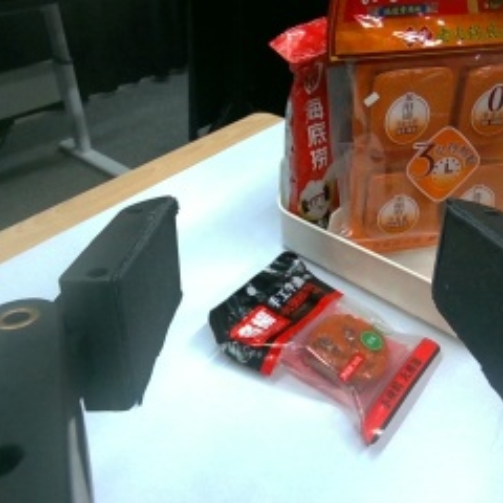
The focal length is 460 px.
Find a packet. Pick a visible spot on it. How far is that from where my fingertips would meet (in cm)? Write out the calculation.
Where the fingertips would meet: at (300, 232), depth ≈ 10.8 cm
Packet: at (288, 325), depth ≈ 35.2 cm
Forward = object depth - fingertip depth = 35.2 - 10.8 = 24.4 cm
Right of the fingertips ≈ 0.1 cm
Down from the fingertips ≈ 6.2 cm
Straight-line distance = √(forward² + right² + down²) = √(24.4² + 0.1² + 6.2²) = 25.2 cm
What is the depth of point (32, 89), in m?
1.665
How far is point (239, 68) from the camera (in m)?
1.558
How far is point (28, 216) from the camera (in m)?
1.586
